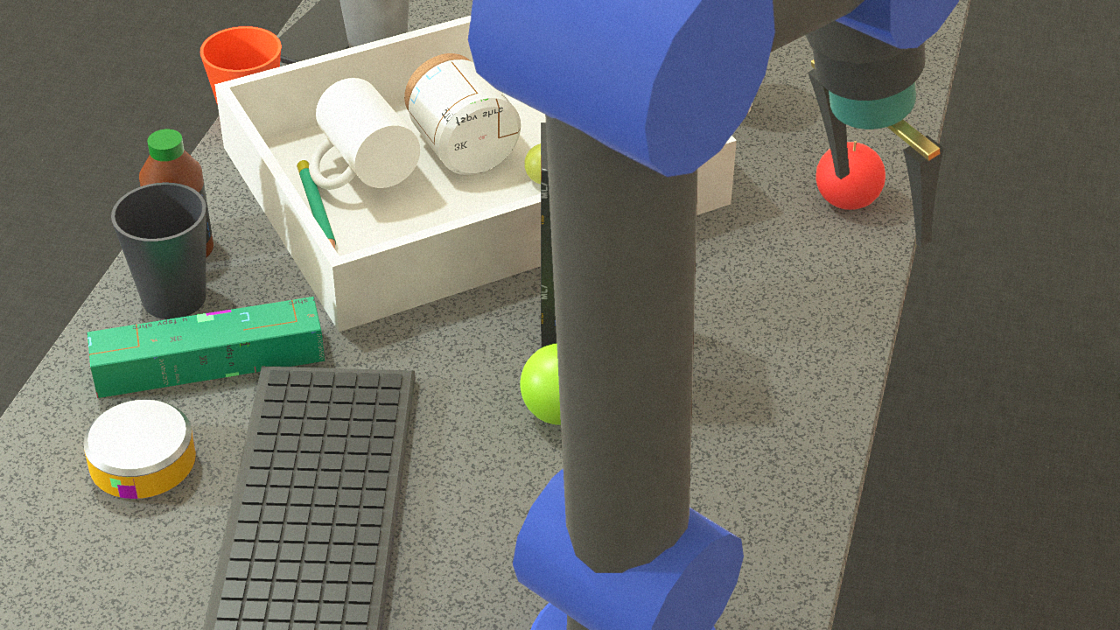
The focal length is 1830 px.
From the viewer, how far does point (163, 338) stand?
1.541 metres

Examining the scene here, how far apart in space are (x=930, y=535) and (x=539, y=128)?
0.803 metres

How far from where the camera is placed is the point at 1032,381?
248.1cm

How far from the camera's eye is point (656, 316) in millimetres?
1026

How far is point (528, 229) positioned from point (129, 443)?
0.404 m

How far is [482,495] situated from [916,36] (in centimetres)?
54.3

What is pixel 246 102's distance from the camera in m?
1.768

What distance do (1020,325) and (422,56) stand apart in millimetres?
1105

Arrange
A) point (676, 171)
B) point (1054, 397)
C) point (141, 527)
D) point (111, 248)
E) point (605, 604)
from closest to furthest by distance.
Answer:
point (676, 171)
point (605, 604)
point (141, 527)
point (1054, 397)
point (111, 248)

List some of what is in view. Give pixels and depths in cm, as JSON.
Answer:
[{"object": "cup", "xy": [166, 260], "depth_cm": 155.9}, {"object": "marker", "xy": [315, 200], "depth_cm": 171.6}]

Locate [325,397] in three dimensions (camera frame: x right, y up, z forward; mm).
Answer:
(-195, -69, 1519)

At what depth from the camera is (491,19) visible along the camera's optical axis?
0.918 meters

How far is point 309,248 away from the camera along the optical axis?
63.31 inches

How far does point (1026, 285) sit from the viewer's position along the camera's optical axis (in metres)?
2.627

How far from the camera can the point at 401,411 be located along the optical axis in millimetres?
1512

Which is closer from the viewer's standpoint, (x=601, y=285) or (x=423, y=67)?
(x=601, y=285)

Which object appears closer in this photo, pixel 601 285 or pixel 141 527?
pixel 601 285

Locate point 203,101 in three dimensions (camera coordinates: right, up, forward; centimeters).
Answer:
(-57.4, 34.4, 295.0)
